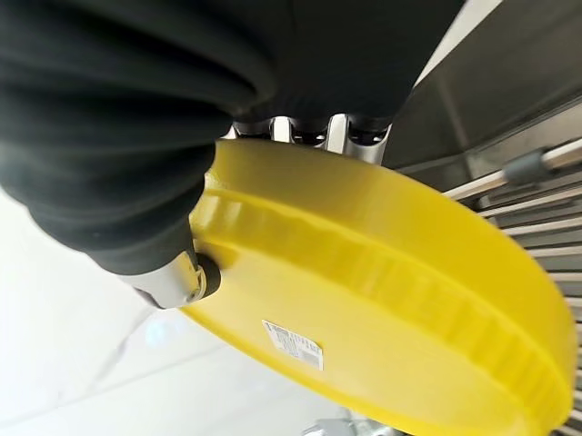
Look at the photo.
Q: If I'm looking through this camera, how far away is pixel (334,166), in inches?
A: 3.8
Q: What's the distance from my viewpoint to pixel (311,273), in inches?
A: 3.8
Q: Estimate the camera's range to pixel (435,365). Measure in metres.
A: 0.107
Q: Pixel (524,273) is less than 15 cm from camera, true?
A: Yes.
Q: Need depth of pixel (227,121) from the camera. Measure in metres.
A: 0.063
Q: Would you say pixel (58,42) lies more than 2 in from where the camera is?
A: No.
